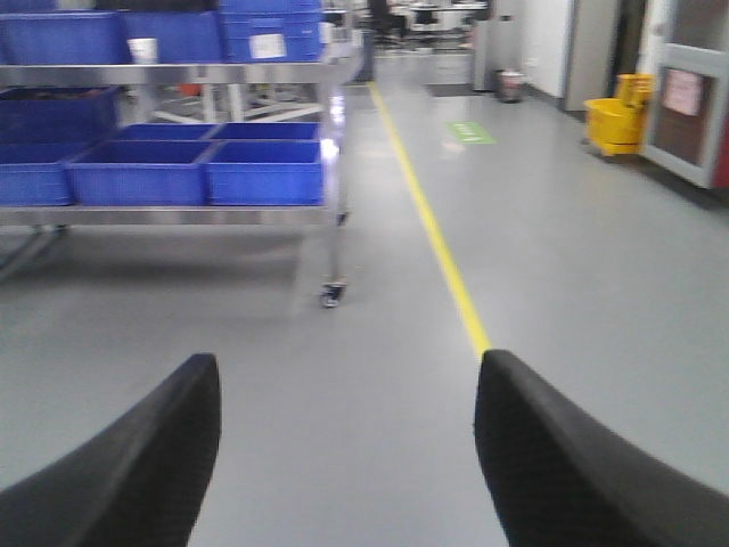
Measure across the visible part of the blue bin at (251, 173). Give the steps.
Physical size ≈ 40.1 cm
Opposite edges: (207, 173), (322, 173)
Size in the image = 322 - 207 = 115 px
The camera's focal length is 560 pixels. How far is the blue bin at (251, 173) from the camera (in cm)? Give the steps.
Distance = focal length * physical size / size in the image = 560 * 40.1 / 115 = 195.3 cm
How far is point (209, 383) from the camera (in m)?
0.108
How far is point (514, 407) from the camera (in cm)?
10.0
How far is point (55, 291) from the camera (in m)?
2.221
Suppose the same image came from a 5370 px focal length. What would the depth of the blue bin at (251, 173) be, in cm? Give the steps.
Distance = focal length * physical size / size in the image = 5370 * 40.1 / 115 = 1872.5 cm
